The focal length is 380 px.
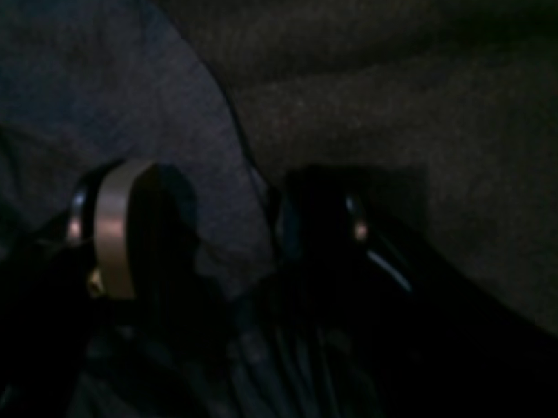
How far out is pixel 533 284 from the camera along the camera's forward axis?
0.410 ft

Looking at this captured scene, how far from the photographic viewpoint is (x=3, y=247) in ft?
0.42

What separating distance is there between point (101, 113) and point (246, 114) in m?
0.05

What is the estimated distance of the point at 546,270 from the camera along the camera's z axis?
12.4 cm

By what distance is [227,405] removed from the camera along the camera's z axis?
138 mm

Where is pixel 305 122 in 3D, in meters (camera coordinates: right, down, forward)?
(0.007, -0.026, 0.119)

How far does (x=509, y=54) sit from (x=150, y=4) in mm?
104

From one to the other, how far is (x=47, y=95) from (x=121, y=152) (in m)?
0.03

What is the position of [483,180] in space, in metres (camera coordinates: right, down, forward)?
(0.059, -0.008, 0.120)

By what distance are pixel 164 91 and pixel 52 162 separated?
4.7 cm

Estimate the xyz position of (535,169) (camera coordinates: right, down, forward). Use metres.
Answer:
(0.072, -0.011, 0.119)

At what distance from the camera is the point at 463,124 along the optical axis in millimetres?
118

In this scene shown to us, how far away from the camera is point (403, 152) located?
0.12 metres

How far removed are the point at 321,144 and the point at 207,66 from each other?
1.68 inches

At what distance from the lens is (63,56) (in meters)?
0.12

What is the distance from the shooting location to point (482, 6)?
0.11 m

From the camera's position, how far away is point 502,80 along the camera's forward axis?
0.378 ft

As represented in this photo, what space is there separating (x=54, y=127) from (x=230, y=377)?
107mm
